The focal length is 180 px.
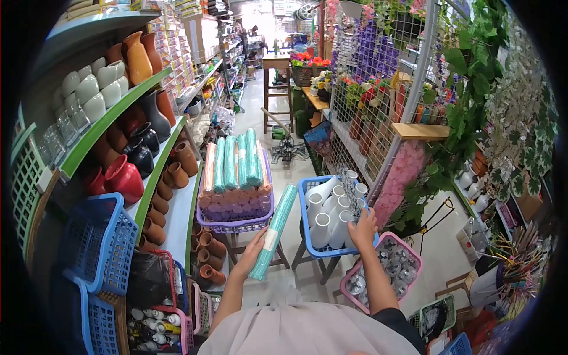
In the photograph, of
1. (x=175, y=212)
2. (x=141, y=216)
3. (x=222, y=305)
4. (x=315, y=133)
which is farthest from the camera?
(x=315, y=133)

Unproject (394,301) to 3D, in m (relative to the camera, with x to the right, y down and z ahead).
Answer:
(0.275, 0.325, 0.323)

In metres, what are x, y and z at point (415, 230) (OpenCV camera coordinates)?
(1.044, 0.442, 1.163)

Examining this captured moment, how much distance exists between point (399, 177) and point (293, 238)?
95.7 centimetres

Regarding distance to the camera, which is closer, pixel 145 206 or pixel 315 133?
pixel 145 206

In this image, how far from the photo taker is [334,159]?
1.609 metres

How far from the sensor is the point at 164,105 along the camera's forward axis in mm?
768

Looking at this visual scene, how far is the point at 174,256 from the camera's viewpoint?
75.0cm

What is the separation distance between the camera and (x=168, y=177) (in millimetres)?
1024

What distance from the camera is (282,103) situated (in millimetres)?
4319

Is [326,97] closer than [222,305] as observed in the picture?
No

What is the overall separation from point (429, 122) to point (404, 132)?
0.280 meters

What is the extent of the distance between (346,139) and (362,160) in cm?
26.2

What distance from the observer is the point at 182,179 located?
1.043 metres

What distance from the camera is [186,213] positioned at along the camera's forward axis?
0.946 metres

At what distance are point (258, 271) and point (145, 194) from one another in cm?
52.7

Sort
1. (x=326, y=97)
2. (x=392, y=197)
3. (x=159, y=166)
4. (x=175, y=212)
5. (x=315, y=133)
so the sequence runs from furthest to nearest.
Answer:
(x=326, y=97), (x=315, y=133), (x=175, y=212), (x=392, y=197), (x=159, y=166)

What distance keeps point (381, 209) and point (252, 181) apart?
680mm

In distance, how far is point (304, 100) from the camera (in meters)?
2.712

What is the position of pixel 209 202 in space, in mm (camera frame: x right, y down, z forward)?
(-315, 108, 670)

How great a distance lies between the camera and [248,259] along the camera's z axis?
42.3cm

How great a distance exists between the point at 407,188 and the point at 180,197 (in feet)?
4.308

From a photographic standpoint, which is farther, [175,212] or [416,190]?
[175,212]
